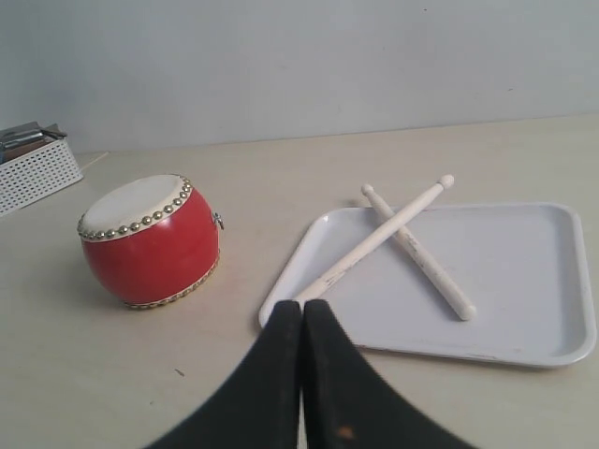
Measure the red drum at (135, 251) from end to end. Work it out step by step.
Actual size ≈ 13.1 cm
Edge pixels: (97, 277), (207, 204)
Size in pixels = sqrt((207 - 97)^2 + (277 - 204)^2) = 132 px
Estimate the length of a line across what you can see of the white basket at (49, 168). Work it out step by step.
Actual size ≈ 8.7 cm
Edge pixels: (23, 155), (42, 197)
Size in pixels = sqrt((42 - 23)^2 + (197 - 155)^2) = 46 px
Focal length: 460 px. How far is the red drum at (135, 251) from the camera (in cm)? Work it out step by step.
Depth = focal length * actual size / size in pixels = 460 * 13.1 / 132 = 45.7 cm
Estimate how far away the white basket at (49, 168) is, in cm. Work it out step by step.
Depth = focal length * actual size / size in pixels = 460 * 8.7 / 46 = 87.0 cm
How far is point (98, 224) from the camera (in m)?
0.45
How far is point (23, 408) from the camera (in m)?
0.42
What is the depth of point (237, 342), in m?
0.42
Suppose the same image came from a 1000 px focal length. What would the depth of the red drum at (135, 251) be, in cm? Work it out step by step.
Depth = focal length * actual size / size in pixels = 1000 * 13.1 / 132 = 99.2 cm
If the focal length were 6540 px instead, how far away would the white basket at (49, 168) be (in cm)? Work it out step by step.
Depth = focal length * actual size / size in pixels = 6540 * 8.7 / 46 = 1236.9 cm
